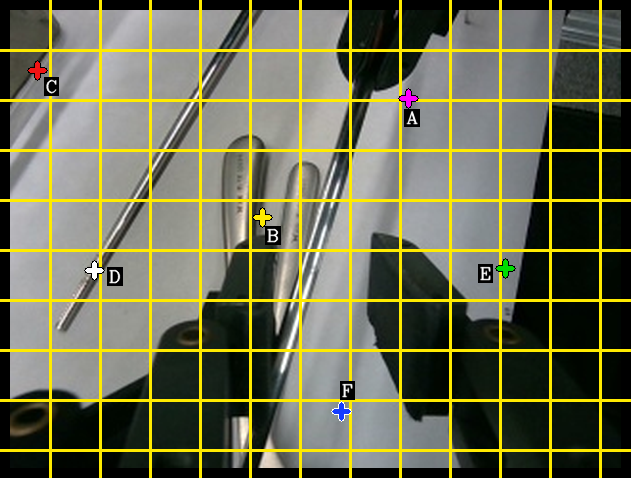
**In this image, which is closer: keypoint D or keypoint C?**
keypoint D

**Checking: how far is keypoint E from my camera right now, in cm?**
16.9cm

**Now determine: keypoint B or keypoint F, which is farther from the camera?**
keypoint B

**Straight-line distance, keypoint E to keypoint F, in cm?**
8.6cm

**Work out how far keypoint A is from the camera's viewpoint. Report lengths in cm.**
19.6cm

